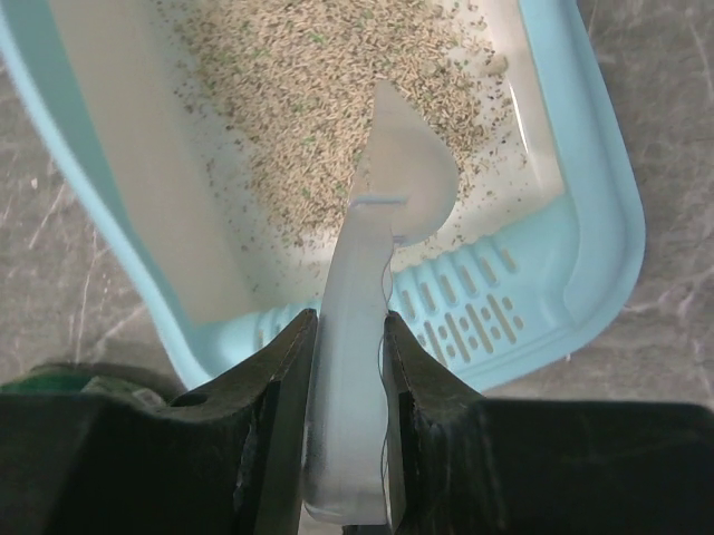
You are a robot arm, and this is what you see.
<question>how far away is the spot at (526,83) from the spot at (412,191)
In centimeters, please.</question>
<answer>Approx. 20.3 centimeters.</answer>
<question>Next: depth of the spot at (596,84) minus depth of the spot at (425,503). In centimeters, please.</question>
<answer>Approx. 17.4 centimeters.</answer>
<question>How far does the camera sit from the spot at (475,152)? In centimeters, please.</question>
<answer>Approx. 34.6 centimeters.</answer>
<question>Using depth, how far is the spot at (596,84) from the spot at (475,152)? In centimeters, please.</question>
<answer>Approx. 11.8 centimeters.</answer>
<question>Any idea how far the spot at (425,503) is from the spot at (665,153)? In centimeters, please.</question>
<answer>Approx. 35.5 centimeters.</answer>
